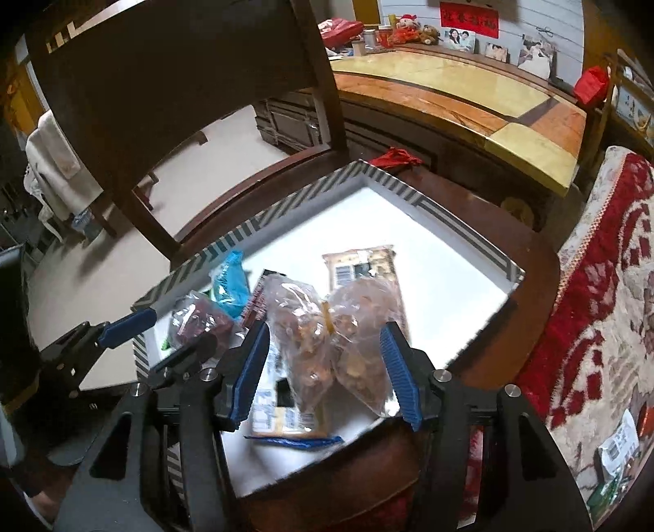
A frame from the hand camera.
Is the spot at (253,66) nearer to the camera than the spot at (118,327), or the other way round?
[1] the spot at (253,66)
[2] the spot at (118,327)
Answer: 2
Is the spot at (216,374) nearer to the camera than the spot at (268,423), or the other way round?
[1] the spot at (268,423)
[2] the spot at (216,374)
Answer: 2
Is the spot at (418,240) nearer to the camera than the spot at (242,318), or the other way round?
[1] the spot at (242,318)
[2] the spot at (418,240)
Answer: 1
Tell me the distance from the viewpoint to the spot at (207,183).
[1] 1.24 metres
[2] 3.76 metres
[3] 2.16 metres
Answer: 1
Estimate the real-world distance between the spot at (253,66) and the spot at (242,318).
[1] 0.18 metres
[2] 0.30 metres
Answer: 2
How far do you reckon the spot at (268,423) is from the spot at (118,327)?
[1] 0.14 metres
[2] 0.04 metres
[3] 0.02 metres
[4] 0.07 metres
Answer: 1
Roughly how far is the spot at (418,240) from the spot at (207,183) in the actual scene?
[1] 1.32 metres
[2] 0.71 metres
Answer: 1
